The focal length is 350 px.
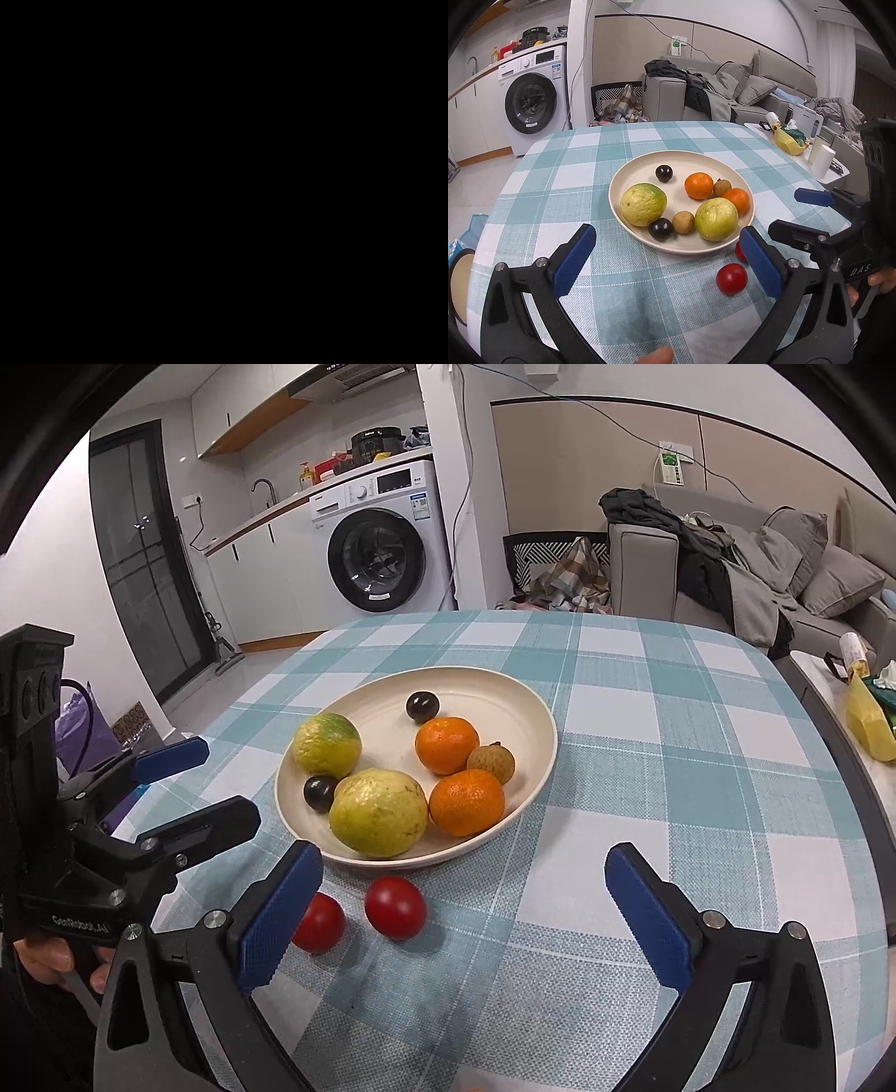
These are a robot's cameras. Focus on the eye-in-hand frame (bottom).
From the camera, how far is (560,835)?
7.34 inches

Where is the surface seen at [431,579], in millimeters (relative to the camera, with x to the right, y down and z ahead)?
(-135, -705, 1272)

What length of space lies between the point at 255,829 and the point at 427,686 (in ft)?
0.70

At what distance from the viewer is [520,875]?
0.17 m

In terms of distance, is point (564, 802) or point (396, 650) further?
point (396, 650)

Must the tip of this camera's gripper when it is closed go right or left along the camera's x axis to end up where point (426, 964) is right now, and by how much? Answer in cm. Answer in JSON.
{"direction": "left", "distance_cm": 1.9}

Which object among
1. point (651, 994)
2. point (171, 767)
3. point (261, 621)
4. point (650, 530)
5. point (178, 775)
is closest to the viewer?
point (651, 994)

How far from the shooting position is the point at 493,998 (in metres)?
0.12

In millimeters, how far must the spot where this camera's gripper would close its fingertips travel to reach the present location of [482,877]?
54

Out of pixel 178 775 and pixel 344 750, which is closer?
pixel 344 750

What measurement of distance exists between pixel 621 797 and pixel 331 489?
1592 millimetres

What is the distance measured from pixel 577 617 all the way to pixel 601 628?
0.05m

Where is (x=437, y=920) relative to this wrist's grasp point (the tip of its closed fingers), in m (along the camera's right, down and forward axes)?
(-0.014, 0.048, 0.029)

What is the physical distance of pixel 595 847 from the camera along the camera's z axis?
17.6 cm

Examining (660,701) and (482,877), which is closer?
(482,877)

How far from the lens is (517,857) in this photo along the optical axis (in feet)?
0.59

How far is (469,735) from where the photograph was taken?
218 mm

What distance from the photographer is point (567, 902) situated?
0.16 metres

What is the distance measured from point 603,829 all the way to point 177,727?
7.058ft

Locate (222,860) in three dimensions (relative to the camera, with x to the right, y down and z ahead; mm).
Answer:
(-179, 79, 200)

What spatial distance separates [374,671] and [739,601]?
41.77 inches

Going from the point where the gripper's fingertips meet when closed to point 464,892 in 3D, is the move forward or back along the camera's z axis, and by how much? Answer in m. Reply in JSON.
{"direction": "forward", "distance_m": 0.039}

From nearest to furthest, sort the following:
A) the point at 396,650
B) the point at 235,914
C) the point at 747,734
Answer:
the point at 235,914 < the point at 747,734 < the point at 396,650

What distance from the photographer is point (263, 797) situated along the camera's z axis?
245mm

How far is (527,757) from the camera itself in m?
0.23

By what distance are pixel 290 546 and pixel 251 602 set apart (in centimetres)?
58.8

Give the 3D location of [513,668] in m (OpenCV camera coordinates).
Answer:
(0.050, -0.086, 0.342)
